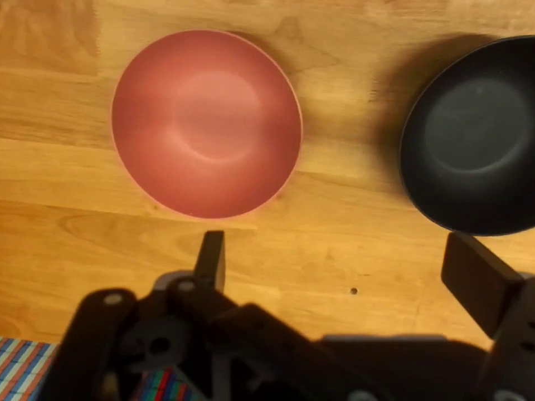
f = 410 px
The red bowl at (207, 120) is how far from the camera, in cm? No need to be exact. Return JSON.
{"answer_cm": 43}
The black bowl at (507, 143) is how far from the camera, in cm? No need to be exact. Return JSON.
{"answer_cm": 41}
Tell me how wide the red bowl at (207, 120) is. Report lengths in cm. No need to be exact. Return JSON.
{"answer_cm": 17}
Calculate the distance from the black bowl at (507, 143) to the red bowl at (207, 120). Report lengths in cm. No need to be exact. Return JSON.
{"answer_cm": 30}
